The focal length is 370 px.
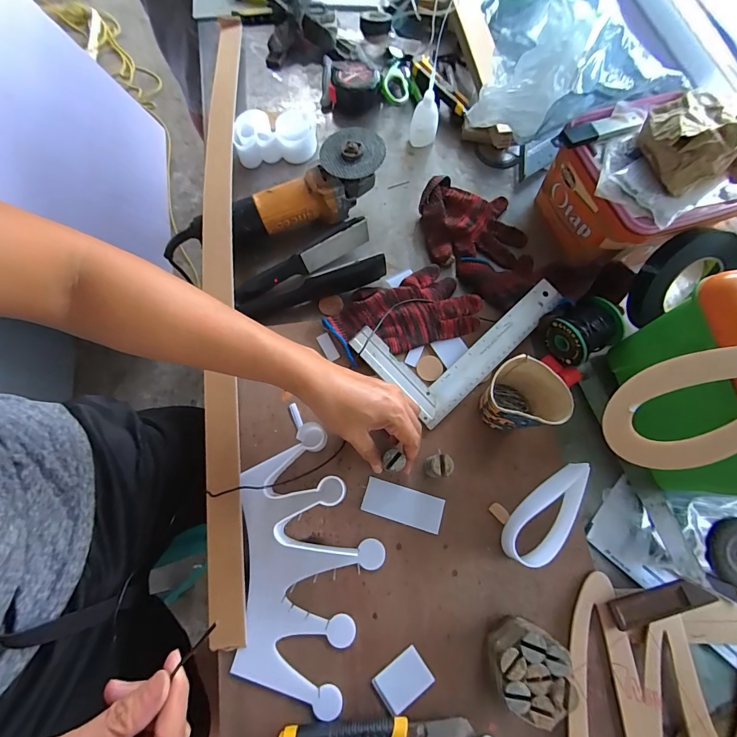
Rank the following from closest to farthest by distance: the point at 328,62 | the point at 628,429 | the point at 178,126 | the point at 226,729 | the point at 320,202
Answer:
the point at 628,429, the point at 226,729, the point at 320,202, the point at 328,62, the point at 178,126

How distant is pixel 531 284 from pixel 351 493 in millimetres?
360

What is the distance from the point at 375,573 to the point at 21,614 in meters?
0.329

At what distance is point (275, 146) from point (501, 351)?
45.9cm

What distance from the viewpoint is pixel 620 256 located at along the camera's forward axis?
0.477 meters

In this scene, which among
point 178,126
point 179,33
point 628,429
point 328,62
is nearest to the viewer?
point 628,429

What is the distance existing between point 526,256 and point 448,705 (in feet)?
1.831

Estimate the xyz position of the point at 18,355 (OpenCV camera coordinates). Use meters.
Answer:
(-1.076, -0.039, 1.134)

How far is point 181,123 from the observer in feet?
4.944

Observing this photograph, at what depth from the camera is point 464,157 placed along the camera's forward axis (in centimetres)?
61.3

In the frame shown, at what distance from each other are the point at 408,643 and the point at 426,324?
1.202ft

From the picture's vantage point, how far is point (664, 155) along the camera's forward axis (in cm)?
41.9

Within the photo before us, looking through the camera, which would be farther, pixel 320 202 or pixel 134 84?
pixel 134 84

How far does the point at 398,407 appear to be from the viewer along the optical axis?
1.236 feet

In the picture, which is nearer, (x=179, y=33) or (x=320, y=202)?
(x=320, y=202)

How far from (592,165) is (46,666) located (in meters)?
0.800

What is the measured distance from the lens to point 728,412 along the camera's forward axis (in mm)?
304

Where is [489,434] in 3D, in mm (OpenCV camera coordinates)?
(151, 82, 462)

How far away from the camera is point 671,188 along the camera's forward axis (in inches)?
16.76

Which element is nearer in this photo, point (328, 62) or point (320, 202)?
point (320, 202)

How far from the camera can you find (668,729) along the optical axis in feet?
1.265

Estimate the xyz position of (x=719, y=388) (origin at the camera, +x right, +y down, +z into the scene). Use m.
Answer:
(0.295, 0.017, 0.310)

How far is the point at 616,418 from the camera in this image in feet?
1.066
